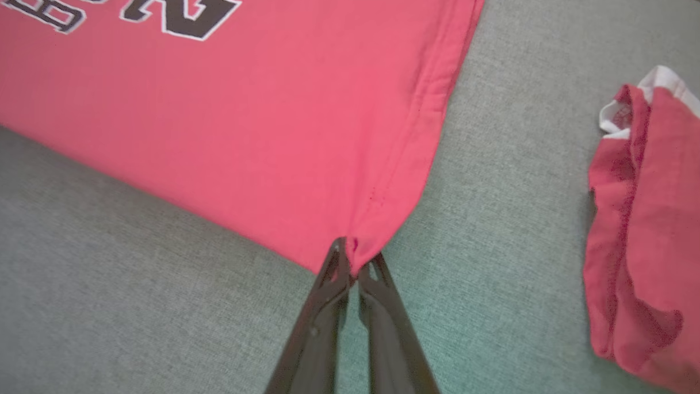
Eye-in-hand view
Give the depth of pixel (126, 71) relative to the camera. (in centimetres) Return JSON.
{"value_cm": 16.5}
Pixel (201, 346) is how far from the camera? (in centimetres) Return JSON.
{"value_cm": 12.9}
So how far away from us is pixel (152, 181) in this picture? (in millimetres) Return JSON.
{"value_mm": 143}
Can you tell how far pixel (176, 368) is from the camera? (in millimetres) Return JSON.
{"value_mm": 127}
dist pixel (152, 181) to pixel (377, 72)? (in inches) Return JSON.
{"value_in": 5.1}
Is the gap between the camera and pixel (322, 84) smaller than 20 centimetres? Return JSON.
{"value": true}
